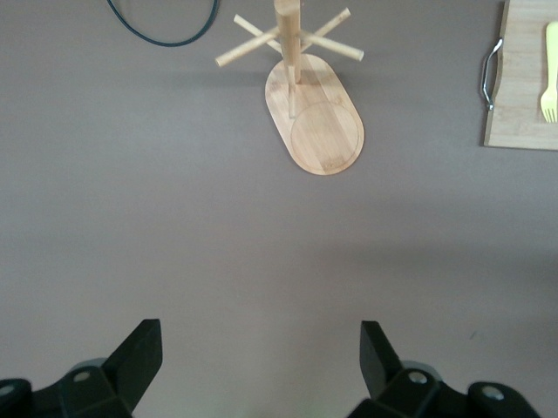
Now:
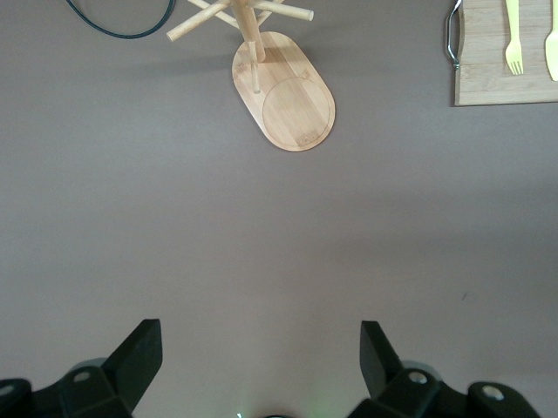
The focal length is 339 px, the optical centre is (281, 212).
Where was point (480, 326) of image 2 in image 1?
[486, 367]
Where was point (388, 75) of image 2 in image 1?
[420, 109]
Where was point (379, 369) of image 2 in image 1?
on the gripper
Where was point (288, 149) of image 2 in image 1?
[312, 172]
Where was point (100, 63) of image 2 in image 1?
[135, 67]
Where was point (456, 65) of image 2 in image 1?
[489, 106]
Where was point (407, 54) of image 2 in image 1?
[441, 90]
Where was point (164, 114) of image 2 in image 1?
[192, 124]
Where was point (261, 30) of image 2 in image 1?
[301, 54]
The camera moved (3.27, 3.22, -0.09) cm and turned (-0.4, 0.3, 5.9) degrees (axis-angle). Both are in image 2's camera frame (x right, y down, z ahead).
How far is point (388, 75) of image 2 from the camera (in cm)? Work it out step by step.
Match in image 1: (420, 109)
Lens distortion: small
With the camera's turn undone = (420, 109) rotated by (0.4, -0.3, -5.9) degrees = (407, 93)
Parallax in x = 407 - 388 = 19 px
Pixels from centre = 407 - 281 = 126 px
Depth = (focal length * move right - pixels from centre * move ahead) / parallax = (339 * 3.27 - 126 * (-0.09)) / 19 = (1108.53 - (-11.34)) / 19 = 1119.87 / 19 = 58.9 cm
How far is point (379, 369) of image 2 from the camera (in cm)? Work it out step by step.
Match in image 1: it moves with the camera, so can't triangulate
Depth by eye ≈ 11.9 cm
